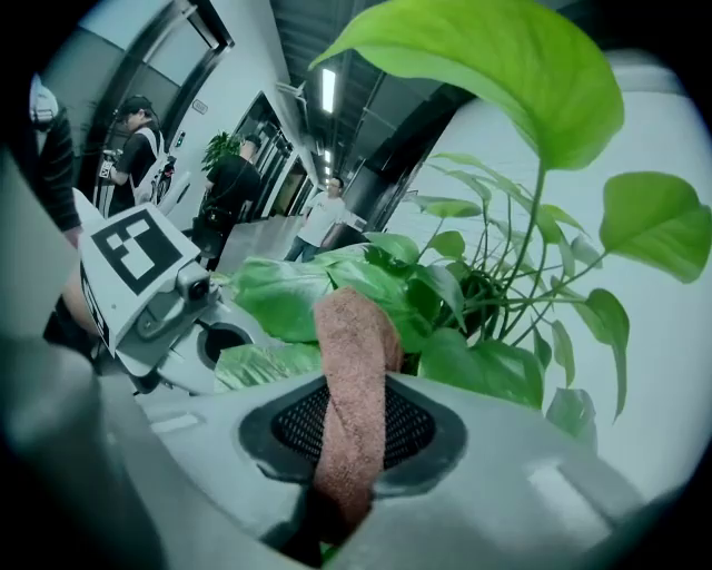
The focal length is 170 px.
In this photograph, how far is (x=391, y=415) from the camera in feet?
0.245

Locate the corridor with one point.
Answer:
[263, 238]

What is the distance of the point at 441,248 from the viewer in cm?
37.4

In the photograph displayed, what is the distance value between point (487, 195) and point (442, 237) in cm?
14.6

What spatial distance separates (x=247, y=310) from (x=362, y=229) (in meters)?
3.135

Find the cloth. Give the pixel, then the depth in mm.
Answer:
[354,379], 76 mm

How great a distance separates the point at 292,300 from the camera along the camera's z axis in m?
0.161

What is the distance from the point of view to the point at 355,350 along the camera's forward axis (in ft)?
0.279

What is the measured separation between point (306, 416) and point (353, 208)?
3326mm

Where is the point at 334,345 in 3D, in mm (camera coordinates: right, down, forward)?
(-13, 34, 90)

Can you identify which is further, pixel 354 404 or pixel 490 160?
pixel 490 160

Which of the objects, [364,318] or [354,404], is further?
[364,318]

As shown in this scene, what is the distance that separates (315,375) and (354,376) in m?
0.025

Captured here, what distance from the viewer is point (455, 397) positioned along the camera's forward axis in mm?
58

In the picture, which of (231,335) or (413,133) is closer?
(231,335)

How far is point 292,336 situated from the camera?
0.147 meters

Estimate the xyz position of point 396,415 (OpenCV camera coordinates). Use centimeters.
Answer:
(1.9, 6.6, 7.1)

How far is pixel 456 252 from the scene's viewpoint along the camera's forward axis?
0.342 metres

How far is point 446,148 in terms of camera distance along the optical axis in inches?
45.32
